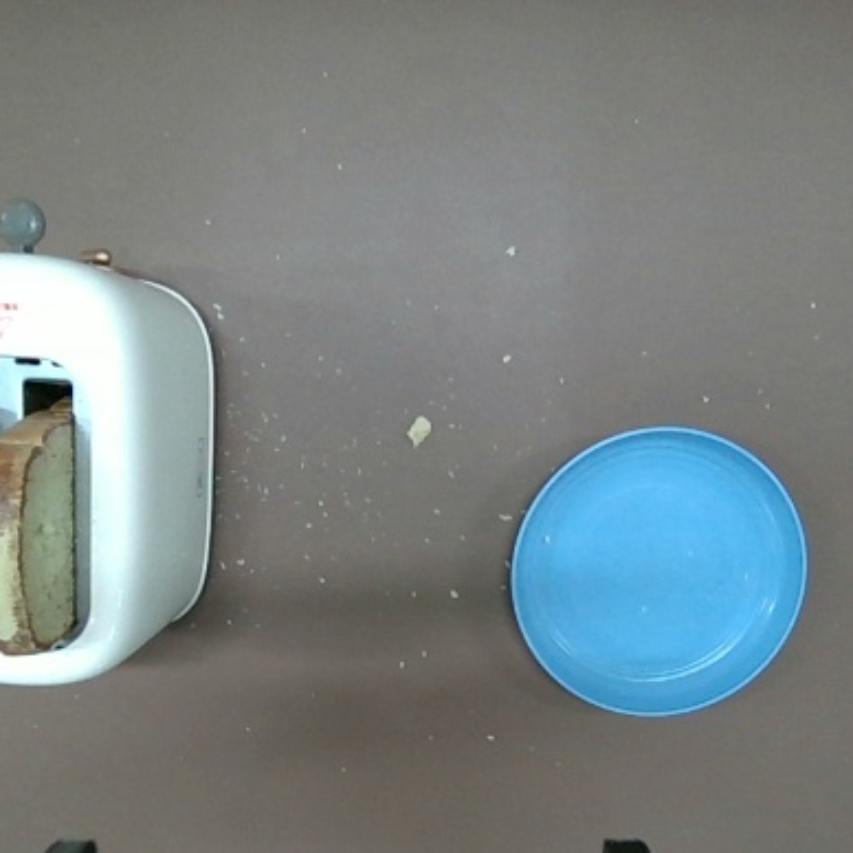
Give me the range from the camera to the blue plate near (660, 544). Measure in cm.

~58 cm.

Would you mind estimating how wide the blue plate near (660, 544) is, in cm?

~20 cm.

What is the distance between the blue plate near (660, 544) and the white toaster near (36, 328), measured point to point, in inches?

~16 in.

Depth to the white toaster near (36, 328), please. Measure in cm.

~41 cm.

